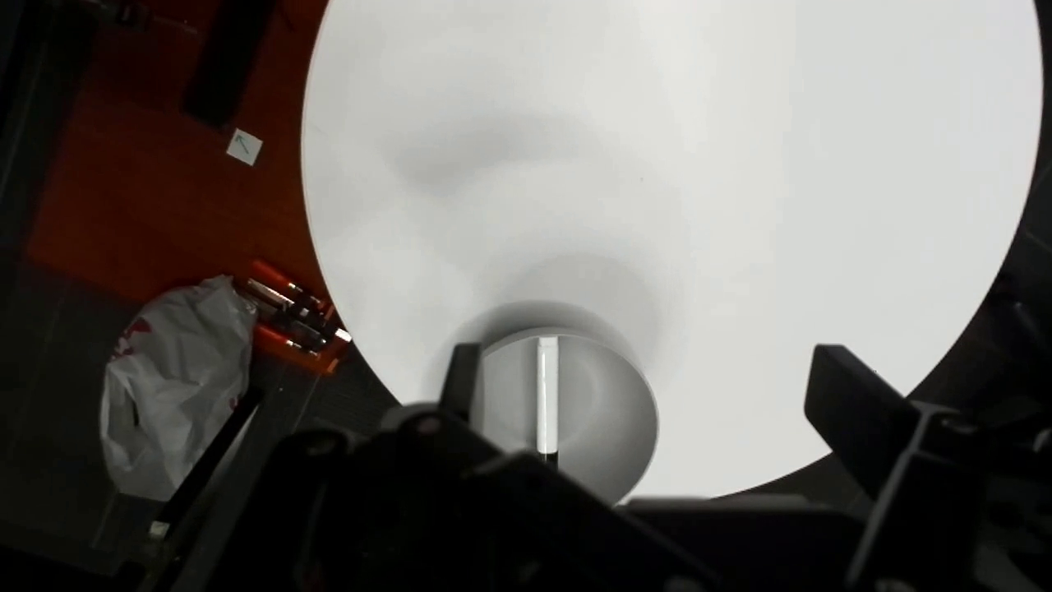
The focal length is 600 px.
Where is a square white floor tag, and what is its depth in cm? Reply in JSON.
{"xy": [243, 146], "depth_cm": 116.0}
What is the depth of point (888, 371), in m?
0.567
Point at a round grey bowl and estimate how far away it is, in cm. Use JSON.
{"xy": [608, 410], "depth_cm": 52.8}
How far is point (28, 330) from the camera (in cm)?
116.1
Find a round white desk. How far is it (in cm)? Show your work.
Position in the image: (822, 205)
Opposite edges: (315, 247), (1009, 247)
Size in the image = 1009 − 315 = 694 px
True size ≈ 59.8 cm
Depth = focal length × true size ÷ size in the image = 600 × 59.8 ÷ 694 = 51.7 cm
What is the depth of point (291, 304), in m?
1.310
